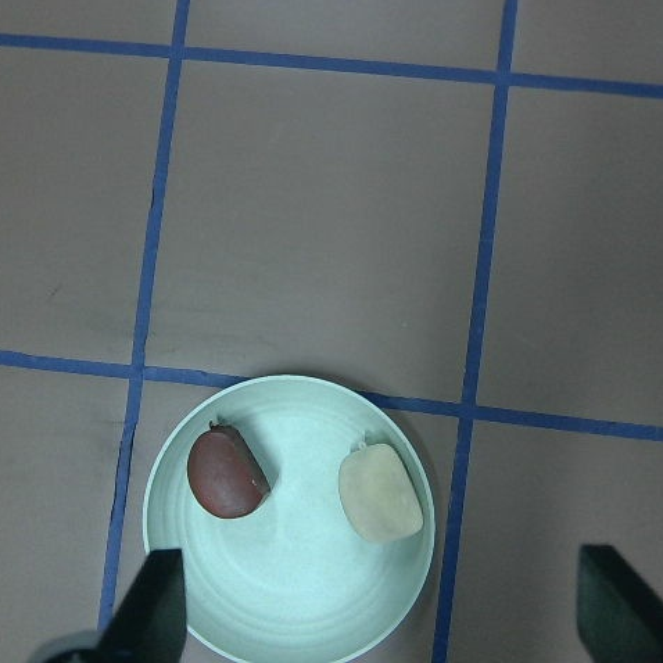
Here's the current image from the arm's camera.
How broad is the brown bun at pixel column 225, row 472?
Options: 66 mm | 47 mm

47 mm

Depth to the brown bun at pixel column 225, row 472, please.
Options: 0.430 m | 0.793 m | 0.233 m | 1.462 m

0.430 m

